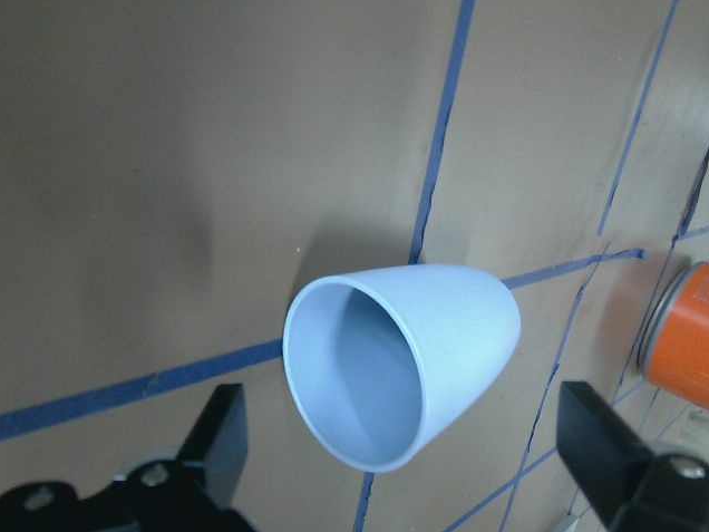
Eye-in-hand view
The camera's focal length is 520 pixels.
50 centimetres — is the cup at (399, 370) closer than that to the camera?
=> Yes
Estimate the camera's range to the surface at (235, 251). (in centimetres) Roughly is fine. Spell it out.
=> Twenty-one centimetres
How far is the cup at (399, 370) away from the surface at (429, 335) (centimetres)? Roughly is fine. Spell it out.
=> Eight centimetres
